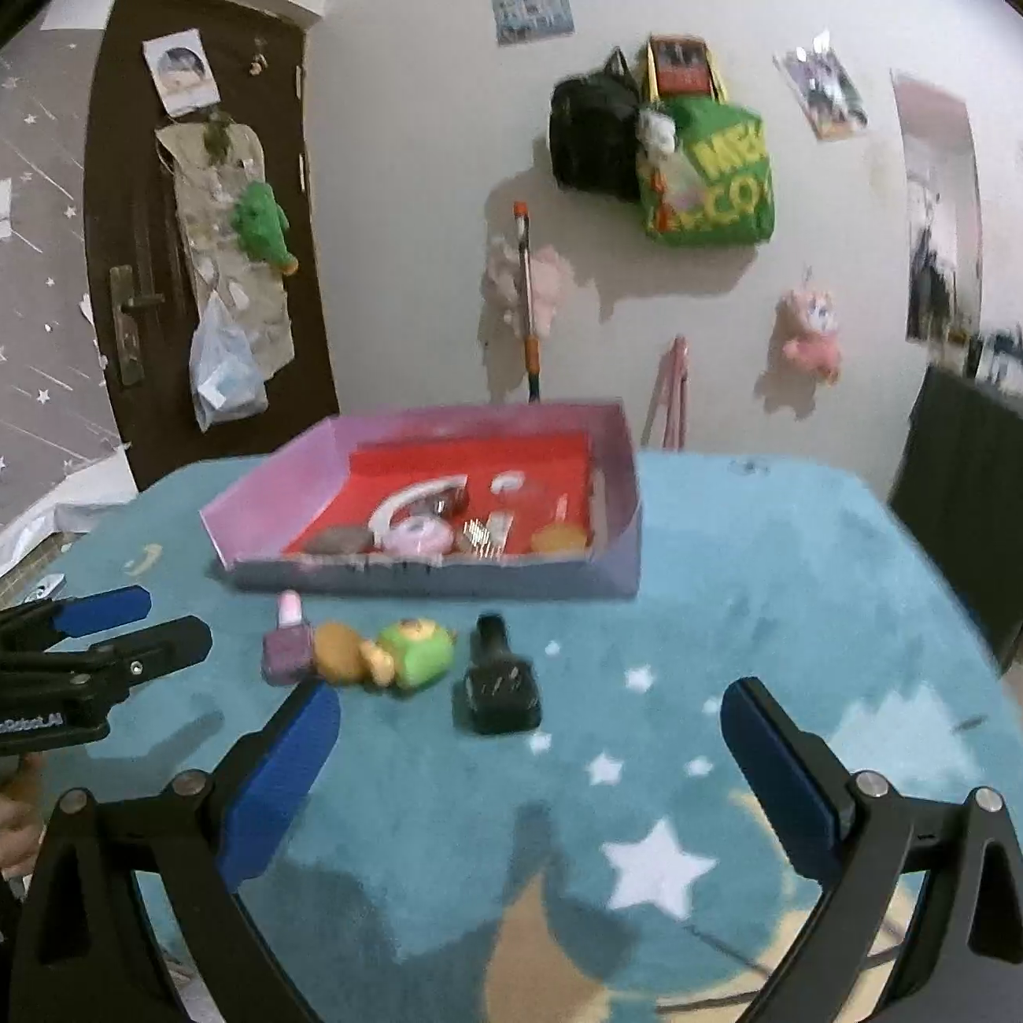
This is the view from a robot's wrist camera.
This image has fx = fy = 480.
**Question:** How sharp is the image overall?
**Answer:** Slightly blurry and grainy

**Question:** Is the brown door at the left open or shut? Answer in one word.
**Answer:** Shut

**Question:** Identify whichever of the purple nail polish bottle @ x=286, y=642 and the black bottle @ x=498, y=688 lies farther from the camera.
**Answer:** The purple nail polish bottle.

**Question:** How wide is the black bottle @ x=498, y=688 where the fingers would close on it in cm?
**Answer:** About 3.4 centimetres.

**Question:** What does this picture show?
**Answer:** A robot gripper reaches over a blue star-patterned surface with a few small items and a pink box on it, in a room with bags and plush toys hanging on the wall and door.

